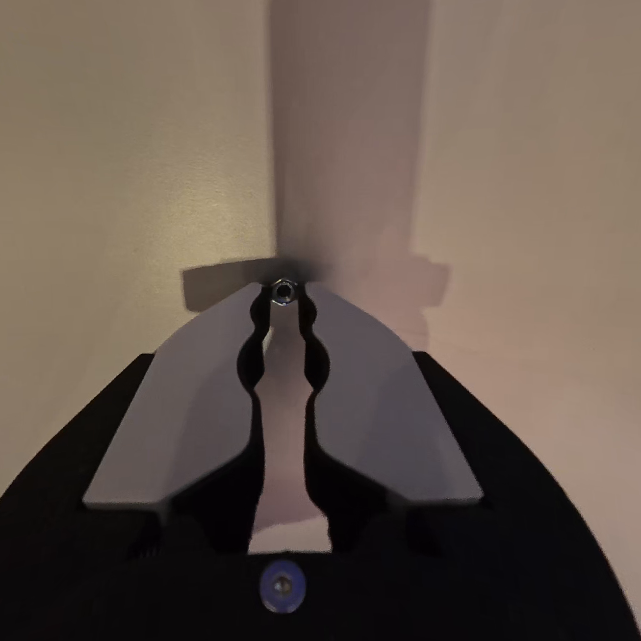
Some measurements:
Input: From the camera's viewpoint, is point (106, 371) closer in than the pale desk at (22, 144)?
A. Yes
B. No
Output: B.
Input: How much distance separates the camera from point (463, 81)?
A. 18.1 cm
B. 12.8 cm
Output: B.
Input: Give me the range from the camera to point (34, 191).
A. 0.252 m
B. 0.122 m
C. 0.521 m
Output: B.
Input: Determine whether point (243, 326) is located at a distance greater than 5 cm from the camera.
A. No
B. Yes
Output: B.
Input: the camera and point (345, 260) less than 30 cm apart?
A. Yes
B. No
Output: A.
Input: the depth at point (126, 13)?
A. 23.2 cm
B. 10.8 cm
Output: B.
